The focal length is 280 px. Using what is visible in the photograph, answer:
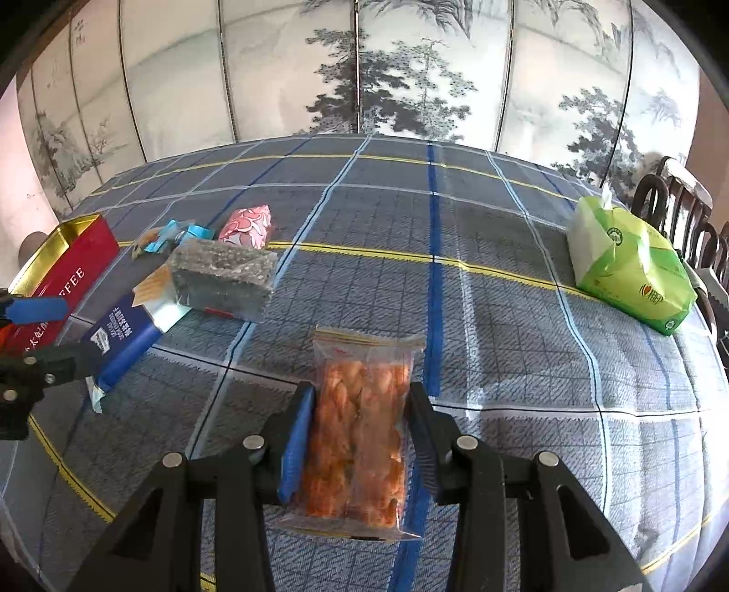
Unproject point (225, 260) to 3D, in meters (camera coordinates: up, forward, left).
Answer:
(0.028, 0.133, 0.070)

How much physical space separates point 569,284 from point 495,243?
7.2cm

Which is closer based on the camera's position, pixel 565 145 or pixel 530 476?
pixel 530 476

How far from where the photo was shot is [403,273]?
0.181m

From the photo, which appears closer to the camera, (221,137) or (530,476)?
(530,476)

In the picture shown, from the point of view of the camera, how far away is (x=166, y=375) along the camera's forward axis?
131 mm

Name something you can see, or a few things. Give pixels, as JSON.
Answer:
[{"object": "green tissue pack", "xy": [629, 269]}]

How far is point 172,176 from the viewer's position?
1.185 ft

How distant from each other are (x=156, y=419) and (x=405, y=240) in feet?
0.669

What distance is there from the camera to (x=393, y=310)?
16.1cm

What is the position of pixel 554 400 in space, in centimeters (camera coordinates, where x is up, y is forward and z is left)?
(-4.5, 11.7, -10.3)

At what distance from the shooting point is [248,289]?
0.133m

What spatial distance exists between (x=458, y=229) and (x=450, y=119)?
31.37 inches

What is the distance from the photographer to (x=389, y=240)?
0.206 metres

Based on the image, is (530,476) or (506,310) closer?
(530,476)

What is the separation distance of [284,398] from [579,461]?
15.3 centimetres

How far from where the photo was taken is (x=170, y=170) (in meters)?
0.389

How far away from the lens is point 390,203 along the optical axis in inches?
9.65
